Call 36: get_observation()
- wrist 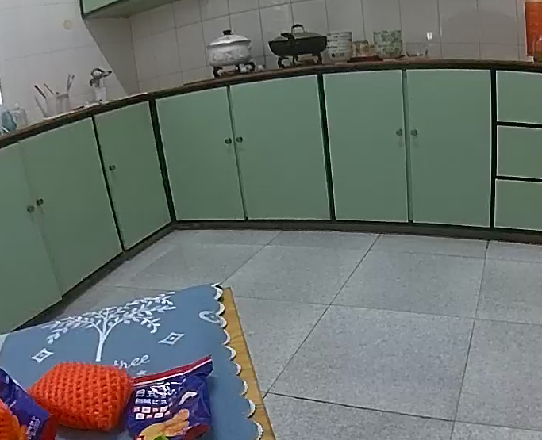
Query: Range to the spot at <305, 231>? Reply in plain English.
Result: 2.37 m, roughly.
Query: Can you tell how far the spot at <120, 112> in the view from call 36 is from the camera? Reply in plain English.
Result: 2.33 m.
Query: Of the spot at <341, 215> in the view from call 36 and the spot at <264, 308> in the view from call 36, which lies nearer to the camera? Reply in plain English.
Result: The spot at <264, 308> in the view from call 36, by the look of it.
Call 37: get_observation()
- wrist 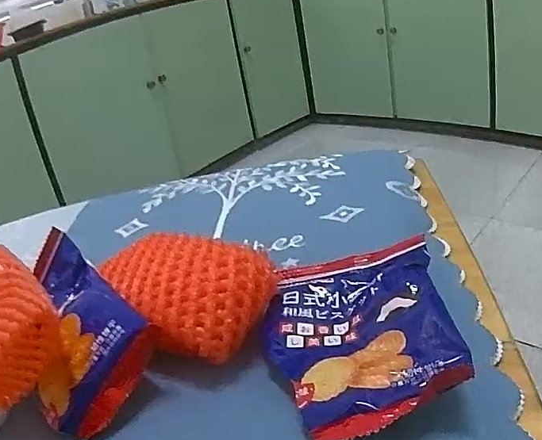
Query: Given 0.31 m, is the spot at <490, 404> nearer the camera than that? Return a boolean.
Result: true
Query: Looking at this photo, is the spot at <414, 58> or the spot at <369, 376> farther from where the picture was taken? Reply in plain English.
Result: The spot at <414, 58> is further away.
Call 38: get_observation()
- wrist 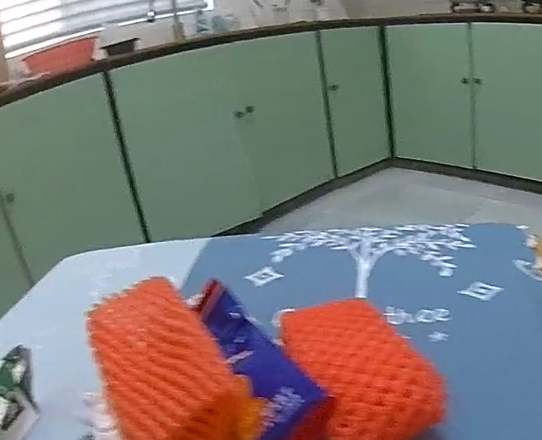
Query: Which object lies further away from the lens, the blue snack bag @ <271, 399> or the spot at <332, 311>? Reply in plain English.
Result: The spot at <332, 311>, I'd say.
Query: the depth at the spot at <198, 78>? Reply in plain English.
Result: 1.67 m or so.
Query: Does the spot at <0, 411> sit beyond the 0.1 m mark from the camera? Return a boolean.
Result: true
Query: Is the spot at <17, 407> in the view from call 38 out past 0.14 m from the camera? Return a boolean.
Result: true
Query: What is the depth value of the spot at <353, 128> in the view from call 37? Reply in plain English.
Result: 2.34 m or so.
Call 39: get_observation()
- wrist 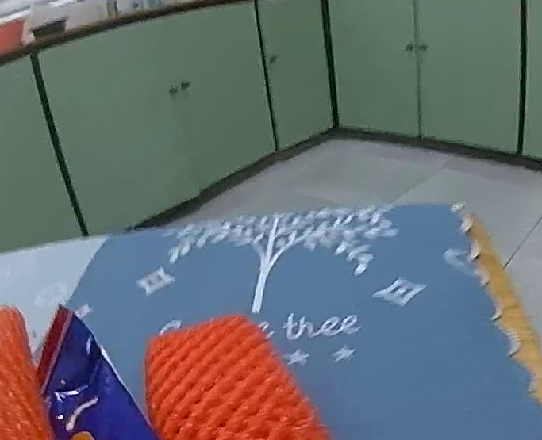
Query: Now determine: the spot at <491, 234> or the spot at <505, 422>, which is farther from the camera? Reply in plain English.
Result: I think the spot at <491, 234>.
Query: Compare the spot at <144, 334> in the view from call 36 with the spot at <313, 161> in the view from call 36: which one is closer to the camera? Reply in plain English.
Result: The spot at <144, 334> in the view from call 36 is nearer the lens.
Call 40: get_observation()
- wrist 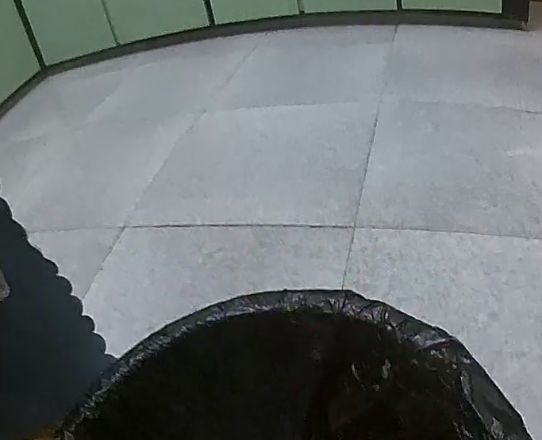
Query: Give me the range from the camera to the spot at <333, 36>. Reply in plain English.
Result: Depth: 1.69 m.
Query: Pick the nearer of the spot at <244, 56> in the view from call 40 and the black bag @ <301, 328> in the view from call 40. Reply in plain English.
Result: The black bag @ <301, 328> in the view from call 40.
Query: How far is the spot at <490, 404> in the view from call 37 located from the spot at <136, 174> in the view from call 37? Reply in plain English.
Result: About 1.70 m.
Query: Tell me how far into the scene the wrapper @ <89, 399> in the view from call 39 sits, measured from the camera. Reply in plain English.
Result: About 0.20 m from the camera.
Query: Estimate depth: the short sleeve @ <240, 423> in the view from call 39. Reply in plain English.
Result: Depth: 0.18 m.
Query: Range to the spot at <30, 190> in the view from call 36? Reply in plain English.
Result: It's about 1.83 m away.
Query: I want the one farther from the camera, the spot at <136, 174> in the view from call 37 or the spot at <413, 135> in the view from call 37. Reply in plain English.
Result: The spot at <413, 135> in the view from call 37 is further away.
